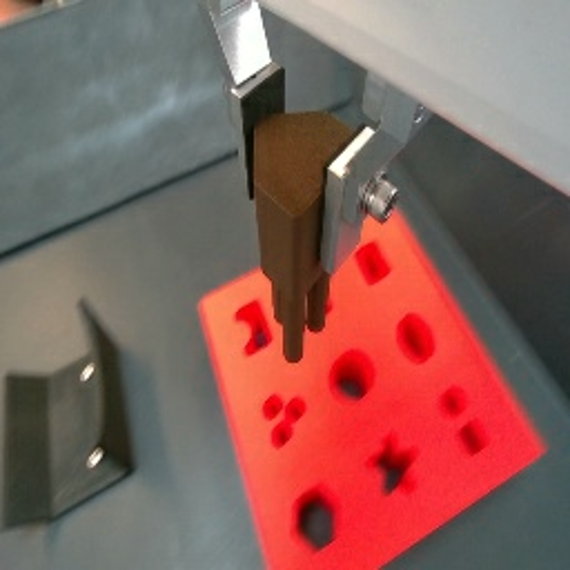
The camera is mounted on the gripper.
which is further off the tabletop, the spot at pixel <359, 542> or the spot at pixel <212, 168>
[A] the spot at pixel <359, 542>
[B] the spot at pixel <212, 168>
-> [A]
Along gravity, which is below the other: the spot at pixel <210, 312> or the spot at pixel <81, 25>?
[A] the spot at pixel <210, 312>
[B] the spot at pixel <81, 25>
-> [A]
